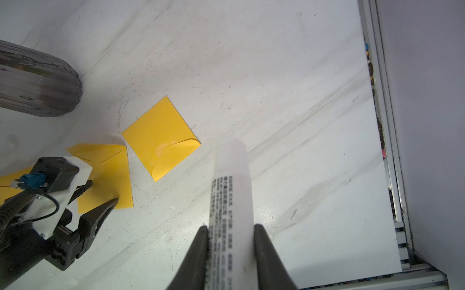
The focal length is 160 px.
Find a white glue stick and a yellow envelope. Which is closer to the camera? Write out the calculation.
White glue stick: at (231, 262), depth ≈ 7.0 cm
Yellow envelope: at (162, 140), depth ≈ 31.1 cm
Compare the depths: 7.0 < 31.1
Answer: white glue stick
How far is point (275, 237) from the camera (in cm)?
30.8
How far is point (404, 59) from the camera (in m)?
0.299
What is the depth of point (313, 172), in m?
0.304
